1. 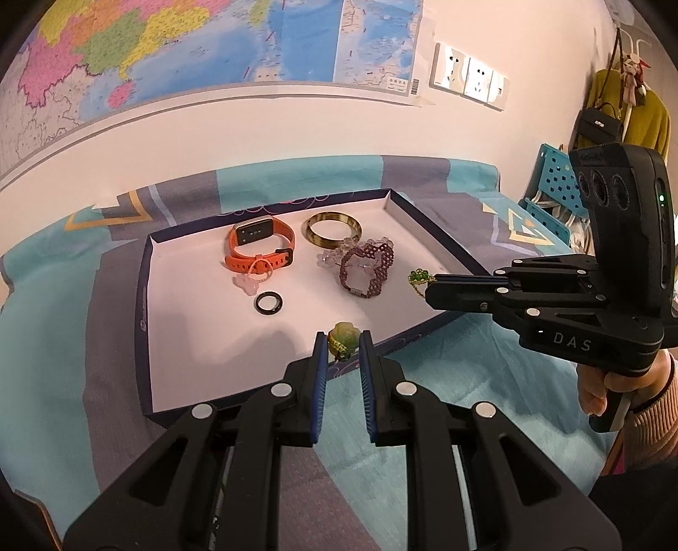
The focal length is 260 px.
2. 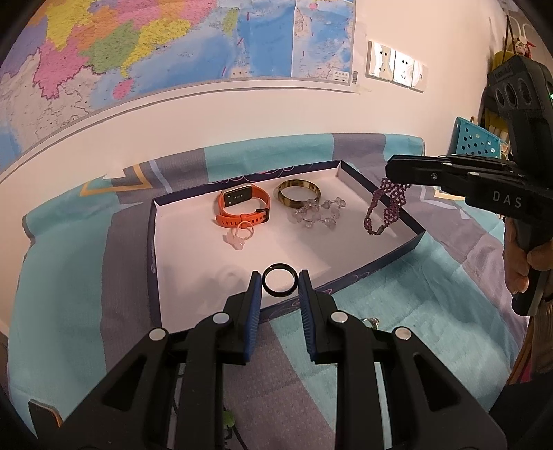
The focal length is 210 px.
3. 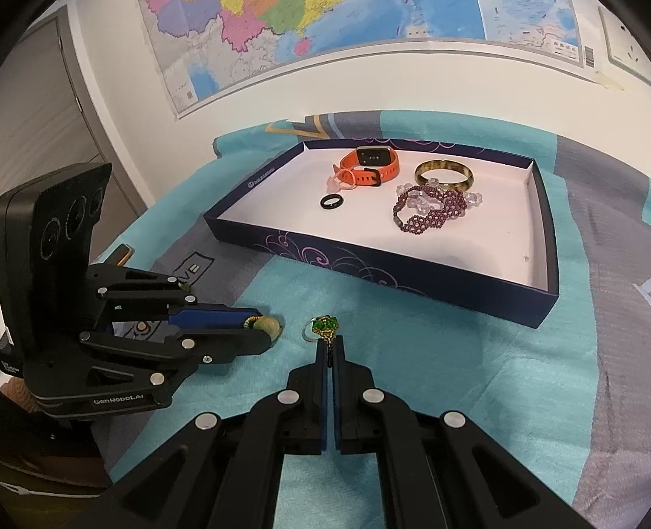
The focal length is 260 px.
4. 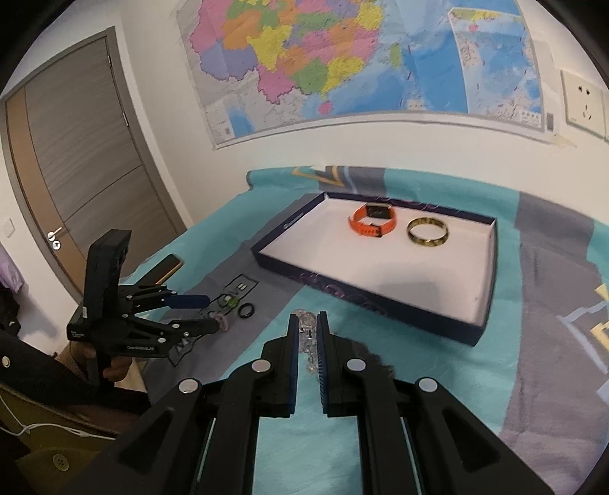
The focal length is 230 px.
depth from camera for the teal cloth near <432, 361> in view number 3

The teal cloth near <432, 361> in view number 3 is at a depth of 12.2cm.

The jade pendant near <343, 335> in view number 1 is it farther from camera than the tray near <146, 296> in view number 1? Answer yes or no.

No.

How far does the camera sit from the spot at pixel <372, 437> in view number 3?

From where the picture was taken, the spot at pixel <372, 437> in view number 3 is about 6.3cm away.

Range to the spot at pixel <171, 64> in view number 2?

Seen from the camera, the spot at pixel <171, 64> in view number 2 lies at a depth of 21.7cm.

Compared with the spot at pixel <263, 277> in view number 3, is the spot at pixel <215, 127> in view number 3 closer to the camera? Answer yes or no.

No.

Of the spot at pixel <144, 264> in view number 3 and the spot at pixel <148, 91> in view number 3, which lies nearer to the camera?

Depth-wise, of the spot at pixel <144, 264> in view number 3 and the spot at pixel <148, 91> in view number 3, the nearer is the spot at pixel <144, 264> in view number 3.

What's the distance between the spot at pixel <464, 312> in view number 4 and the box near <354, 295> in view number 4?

From the spot at pixel <464, 312> in view number 4 to the box near <354, 295> in view number 4 it is 11.7cm.

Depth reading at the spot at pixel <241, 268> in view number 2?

As far as I can tell, the spot at pixel <241, 268> in view number 2 is 20.8cm from the camera.

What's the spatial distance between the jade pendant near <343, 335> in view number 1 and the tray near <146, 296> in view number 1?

Between the jade pendant near <343, 335> in view number 1 and the tray near <146, 296> in view number 1, the distance is 16.7cm.

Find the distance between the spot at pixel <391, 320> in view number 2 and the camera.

The range from the camera to the spot at pixel <391, 320> in view number 2 is 16.8cm.

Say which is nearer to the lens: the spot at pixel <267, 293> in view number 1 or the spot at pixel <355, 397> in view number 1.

The nearer to the camera, of the spot at pixel <267, 293> in view number 1 and the spot at pixel <355, 397> in view number 1, is the spot at pixel <355, 397> in view number 1.

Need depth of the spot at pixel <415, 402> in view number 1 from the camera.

The camera sees the spot at pixel <415, 402> in view number 1 at a depth of 7.1cm.

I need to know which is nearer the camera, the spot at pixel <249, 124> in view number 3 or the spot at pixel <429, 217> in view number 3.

Checking the spot at pixel <249, 124> in view number 3 against the spot at pixel <429, 217> in view number 3, the one with less depth is the spot at pixel <429, 217> in view number 3.

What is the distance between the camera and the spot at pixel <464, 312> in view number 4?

The depth of the spot at pixel <464, 312> in view number 4 is 19.1cm.

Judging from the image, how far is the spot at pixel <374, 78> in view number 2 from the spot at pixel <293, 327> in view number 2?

Taking depth into account, the spot at pixel <374, 78> in view number 2 and the spot at pixel <293, 327> in view number 2 are 49.5cm apart.

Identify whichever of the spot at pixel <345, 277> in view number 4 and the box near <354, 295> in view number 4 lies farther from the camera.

Comparing the box near <354, 295> in view number 4 and the spot at pixel <345, 277> in view number 4, the more distant object is the spot at pixel <345, 277> in view number 4.

